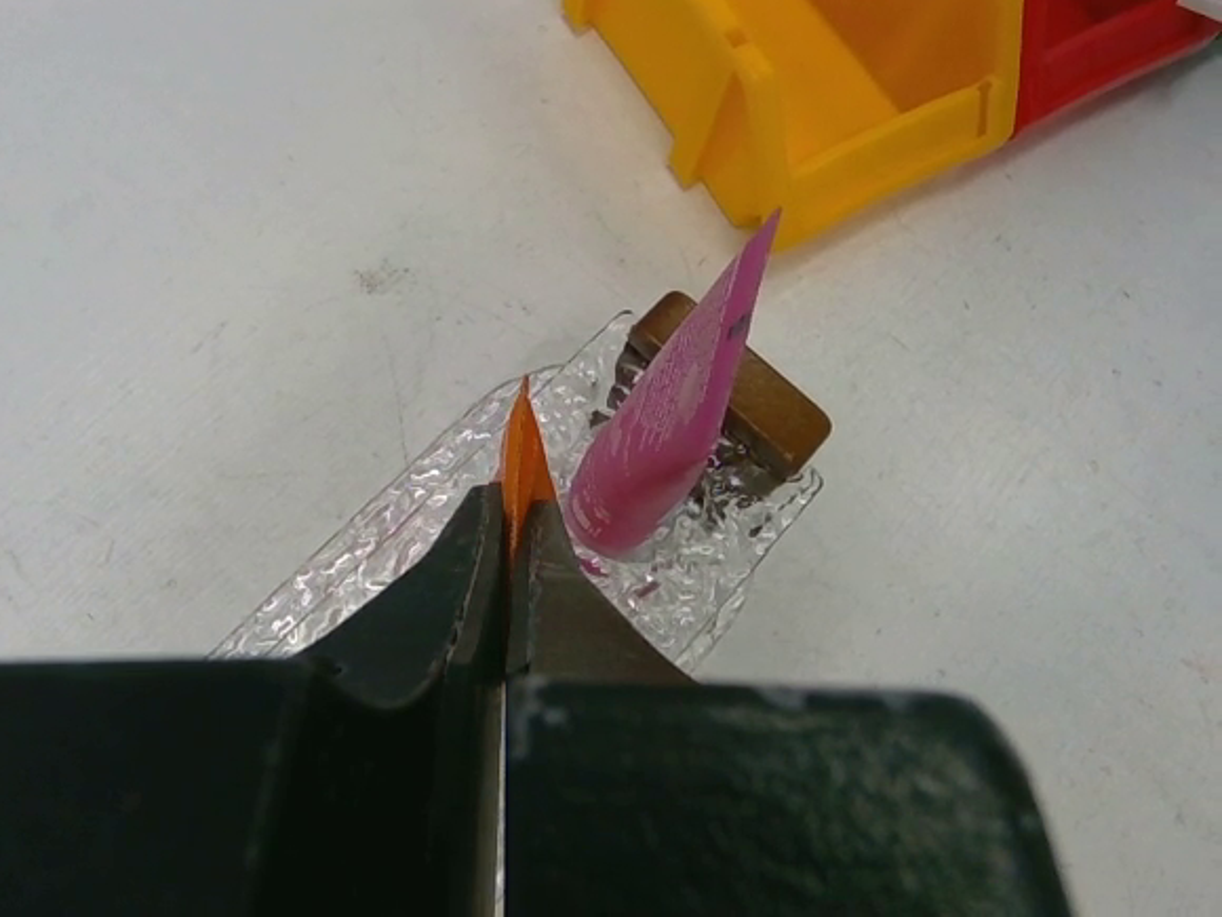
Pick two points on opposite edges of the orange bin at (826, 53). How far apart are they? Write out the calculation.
Real size: about 14.8 cm
Edge pixels: (633, 74), (1018, 74)
Size in the image = 1018 - 633 = 385 px
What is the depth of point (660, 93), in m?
0.340
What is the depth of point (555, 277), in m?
0.323
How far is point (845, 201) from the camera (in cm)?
31.0
